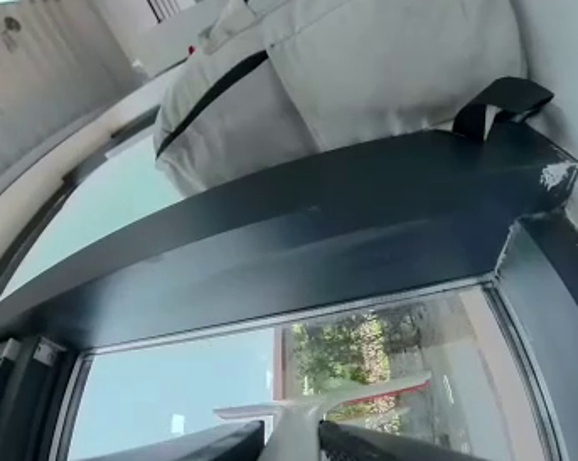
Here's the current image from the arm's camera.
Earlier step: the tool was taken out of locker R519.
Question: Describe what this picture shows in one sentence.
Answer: A T-shaped squeegee-like tool is held up to a dark-framed glass window, with a soft fabric item with black straps near the frame and greenery visible through the glass.

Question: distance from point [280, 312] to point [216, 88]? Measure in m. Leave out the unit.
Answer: 0.220

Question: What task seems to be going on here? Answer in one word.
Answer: Cleaning

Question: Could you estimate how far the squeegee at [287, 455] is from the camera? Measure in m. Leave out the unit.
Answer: 0.079

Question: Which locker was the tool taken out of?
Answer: Locker R519

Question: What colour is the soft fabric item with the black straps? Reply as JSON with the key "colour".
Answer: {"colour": "grey"}

